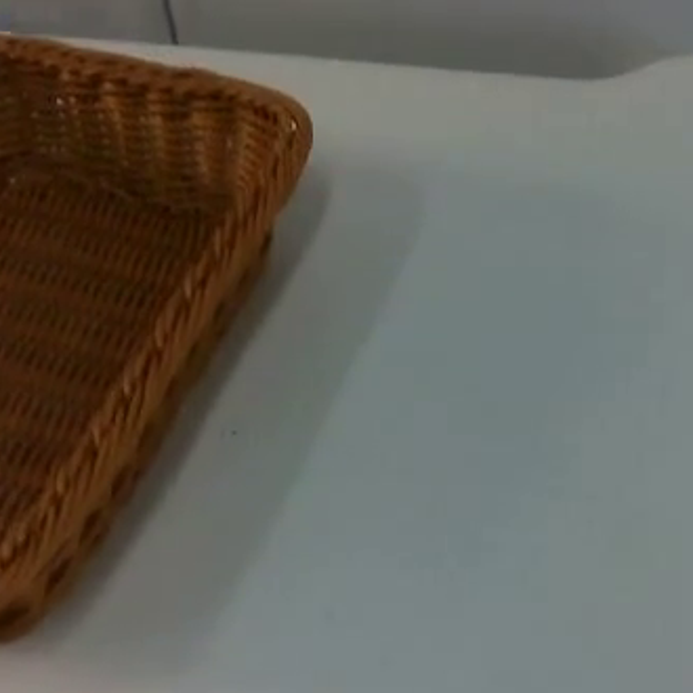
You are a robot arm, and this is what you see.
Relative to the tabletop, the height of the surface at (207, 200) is 17 mm.
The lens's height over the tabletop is 419 mm.
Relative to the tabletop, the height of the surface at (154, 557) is 0 mm.
